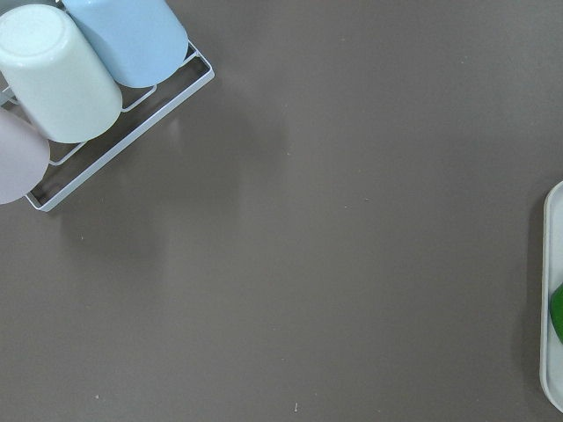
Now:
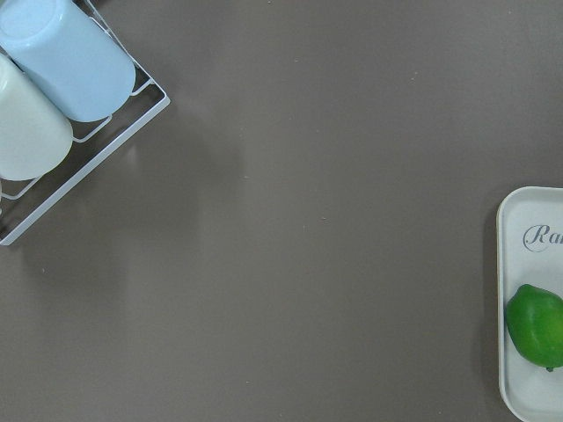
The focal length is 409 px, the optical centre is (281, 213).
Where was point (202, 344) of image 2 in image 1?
[238, 319]
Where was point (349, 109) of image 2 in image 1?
[396, 90]
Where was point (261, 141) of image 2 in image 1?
[305, 118]
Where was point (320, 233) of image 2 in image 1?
[362, 214]
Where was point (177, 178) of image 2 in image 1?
[218, 153]
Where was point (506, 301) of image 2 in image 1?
[550, 292]
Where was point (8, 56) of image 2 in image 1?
[67, 12]
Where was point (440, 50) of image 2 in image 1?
[492, 34]
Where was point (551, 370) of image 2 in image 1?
out of view
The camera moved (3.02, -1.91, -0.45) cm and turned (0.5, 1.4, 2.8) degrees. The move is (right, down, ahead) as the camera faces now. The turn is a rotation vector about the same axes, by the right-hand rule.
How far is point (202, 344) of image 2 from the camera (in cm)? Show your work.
Match in image 1: (238, 319)
Lens distortion: small
Corrected for the turn = (238, 319) rotated by (-0.5, -1.4, -2.8) degrees = (233, 325)
Disparity in x = 233 - 202 = 31 px
Pixels from centre = 233 - 281 = -48 px
Depth = (focal length · move right - pixels from centre · move ahead) / disparity = (409 · 3.02 - (-48) · (-0.45)) / 31 = (1235.18 - 21.6) / 31 = 1213.58 / 31 = 39.1 cm
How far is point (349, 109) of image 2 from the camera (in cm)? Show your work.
Match in image 1: (396, 90)
Lens distortion: small
Corrected for the turn = (396, 90) rotated by (-0.5, -1.4, -2.8) degrees = (379, 89)
Disparity in x = 379 - 349 = 30 px
Pixels from centre = 379 - 281 = 98 px
Depth = (focal length · move right - pixels from centre · move ahead) / disparity = (409 · 3.02 - 98 · (-0.45)) / 30 = (1235.18 - (-44.1)) / 30 = 1279.28 / 30 = 42.6 cm
